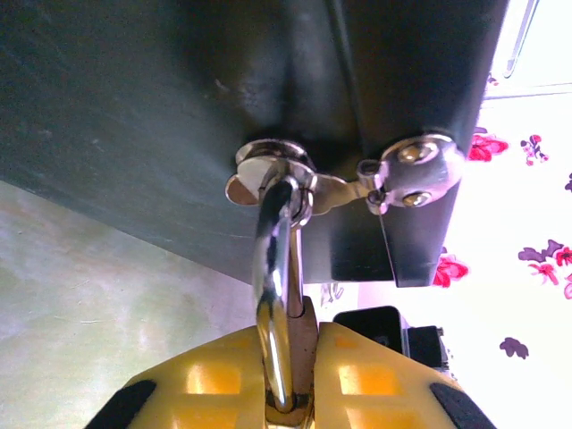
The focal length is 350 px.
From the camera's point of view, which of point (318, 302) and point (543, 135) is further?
point (543, 135)

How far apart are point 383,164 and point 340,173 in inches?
0.42

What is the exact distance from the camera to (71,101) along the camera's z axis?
0.06 meters

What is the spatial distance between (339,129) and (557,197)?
772 millimetres

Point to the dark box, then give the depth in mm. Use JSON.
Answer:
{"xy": [134, 107], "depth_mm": 63}

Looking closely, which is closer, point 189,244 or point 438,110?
point 438,110

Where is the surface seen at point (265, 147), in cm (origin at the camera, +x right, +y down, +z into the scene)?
(-0.4, -1.3, 6.9)

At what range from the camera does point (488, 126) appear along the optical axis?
2.424 ft

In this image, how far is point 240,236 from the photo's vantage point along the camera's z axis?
12.1cm

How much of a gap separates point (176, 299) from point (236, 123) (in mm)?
107

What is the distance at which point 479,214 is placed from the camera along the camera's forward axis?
2.252 feet

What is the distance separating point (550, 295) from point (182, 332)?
68.2 cm

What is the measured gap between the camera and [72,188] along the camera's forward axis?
93 millimetres

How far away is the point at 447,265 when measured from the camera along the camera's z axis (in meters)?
0.67

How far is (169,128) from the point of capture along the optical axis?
0.07 m

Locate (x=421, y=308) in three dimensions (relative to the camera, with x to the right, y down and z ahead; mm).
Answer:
(255, 178, 660)

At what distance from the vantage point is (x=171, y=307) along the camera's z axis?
0.481ft

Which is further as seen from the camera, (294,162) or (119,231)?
(119,231)

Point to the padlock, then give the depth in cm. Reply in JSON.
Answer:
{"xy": [273, 268], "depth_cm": 6.1}
